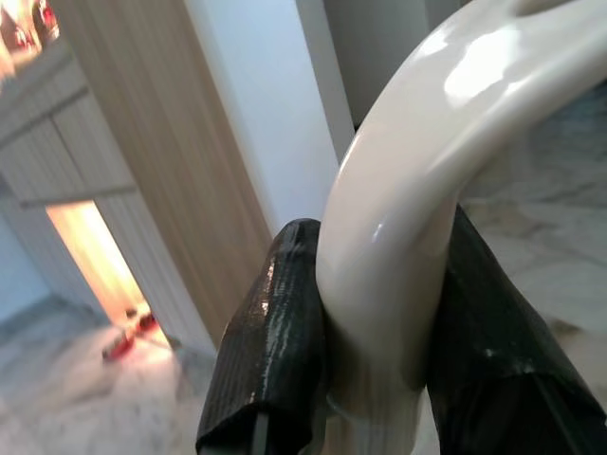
- Is the spot at (385, 434) at less than 6in from the camera? (yes/no)
= Yes.
- quick check: the spot at (450, 290) or the spot at (412, 430) closer to cam?
= spot at (450, 290)
- What's the distance to the spot at (362, 307) from the camera position? I need it in inches. Roughly is fine.
= 2
- Along the viewing direction, how far away is the spot at (56, 38)? I need it in inches. Roughly is fine.
= 41
- Length of the straight line joining the spot at (385, 434) and the spot at (416, 351)? I need it in inches. Roughly is fine.
= 1
- For this image, is the spot at (416, 351) less than 5in away from the camera? (yes/no)
= Yes.
